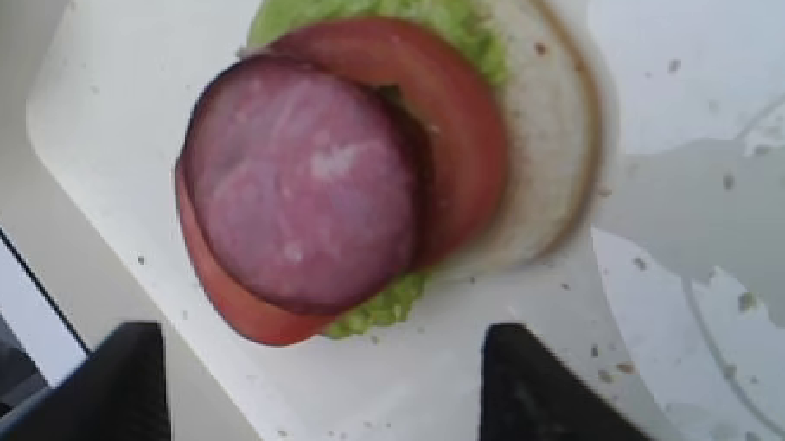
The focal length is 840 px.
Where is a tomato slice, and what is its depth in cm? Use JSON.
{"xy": [377, 52], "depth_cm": 17.4}
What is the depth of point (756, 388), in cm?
17.0
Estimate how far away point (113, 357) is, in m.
0.105
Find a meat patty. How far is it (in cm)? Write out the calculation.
Pixel: (299, 163)
Opposite edges: (259, 296), (345, 81)
Size in pixels = √((345 - 259)² + (296 - 81)²) = 232 px
True size ≈ 5.1 cm
Distance = focal length · true size / size in pixels = 840 · 5.1 / 232 = 18.5 cm
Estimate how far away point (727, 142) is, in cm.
16.7
